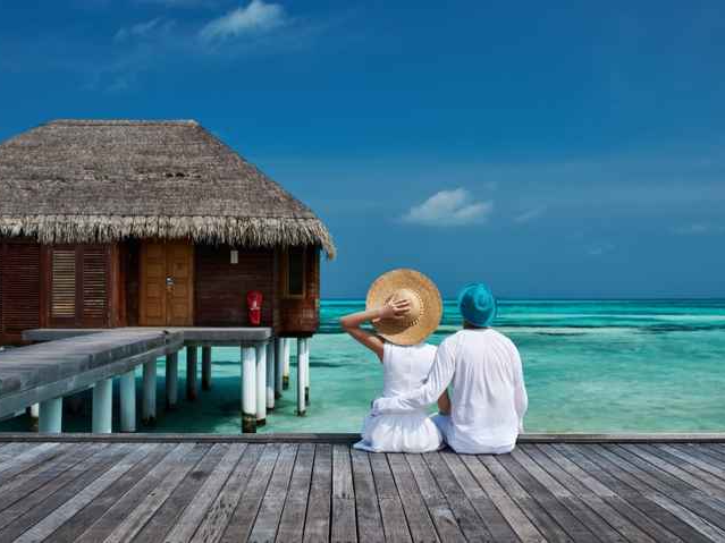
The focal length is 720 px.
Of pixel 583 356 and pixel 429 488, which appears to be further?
pixel 583 356

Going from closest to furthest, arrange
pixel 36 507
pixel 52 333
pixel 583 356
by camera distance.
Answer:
1. pixel 36 507
2. pixel 52 333
3. pixel 583 356

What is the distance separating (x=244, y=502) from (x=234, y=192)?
434 inches

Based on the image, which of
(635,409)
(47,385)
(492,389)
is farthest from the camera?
(635,409)

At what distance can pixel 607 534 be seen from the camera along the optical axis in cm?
325

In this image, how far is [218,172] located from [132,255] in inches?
94.3

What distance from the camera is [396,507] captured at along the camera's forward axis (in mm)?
3595

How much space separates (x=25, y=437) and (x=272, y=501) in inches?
95.9

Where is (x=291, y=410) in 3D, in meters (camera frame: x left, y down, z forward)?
(1.66, 3.24, 16.64)

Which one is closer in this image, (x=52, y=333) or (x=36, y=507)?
(x=36, y=507)

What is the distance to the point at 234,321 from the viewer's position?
1403 centimetres

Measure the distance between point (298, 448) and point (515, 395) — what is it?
1.52m

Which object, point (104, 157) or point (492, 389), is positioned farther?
point (104, 157)

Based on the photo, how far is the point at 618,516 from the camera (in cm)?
350

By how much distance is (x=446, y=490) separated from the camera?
388 centimetres

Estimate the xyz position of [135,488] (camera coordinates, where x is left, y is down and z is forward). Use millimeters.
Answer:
(1250, 1194, 3963)

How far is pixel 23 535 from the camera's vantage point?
3.24m

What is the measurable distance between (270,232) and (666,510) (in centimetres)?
1060

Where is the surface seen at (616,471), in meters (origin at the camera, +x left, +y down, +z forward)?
(-1.56, 1.23, 4.38)

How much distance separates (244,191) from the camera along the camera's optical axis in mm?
14229

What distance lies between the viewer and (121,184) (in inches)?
559

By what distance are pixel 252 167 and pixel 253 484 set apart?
1161cm

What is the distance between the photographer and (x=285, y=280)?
1459cm
